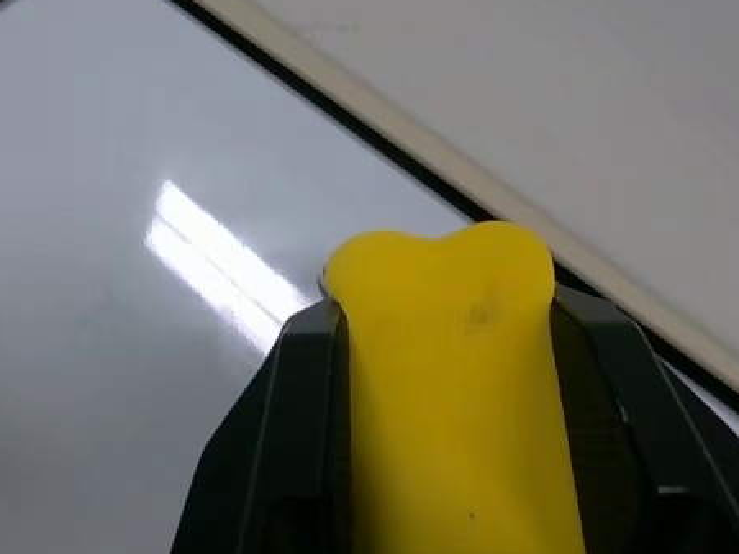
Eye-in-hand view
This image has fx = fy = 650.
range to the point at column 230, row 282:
0.13 m
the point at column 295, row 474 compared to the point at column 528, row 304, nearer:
The point at column 295, row 474
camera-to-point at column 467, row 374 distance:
0.09 m
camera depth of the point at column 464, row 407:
0.09 m
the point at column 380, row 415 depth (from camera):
0.09 m
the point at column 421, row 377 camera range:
0.09 m
